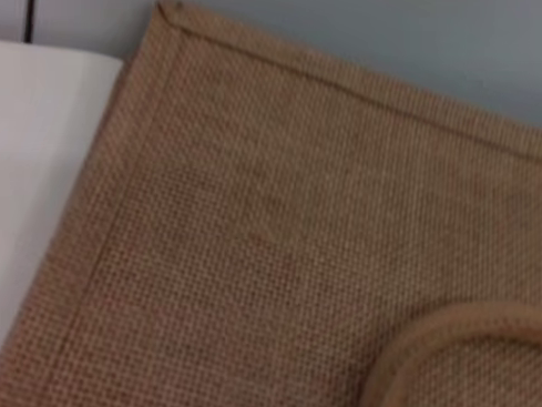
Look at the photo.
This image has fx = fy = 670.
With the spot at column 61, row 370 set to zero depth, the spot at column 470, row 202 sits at 8.8 centimetres.
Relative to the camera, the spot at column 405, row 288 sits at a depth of 26.6 centimetres.
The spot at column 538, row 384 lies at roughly 26.0 centimetres from the camera.
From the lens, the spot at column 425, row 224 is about 28.5 centimetres away.
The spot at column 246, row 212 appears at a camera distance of 26.6 centimetres.
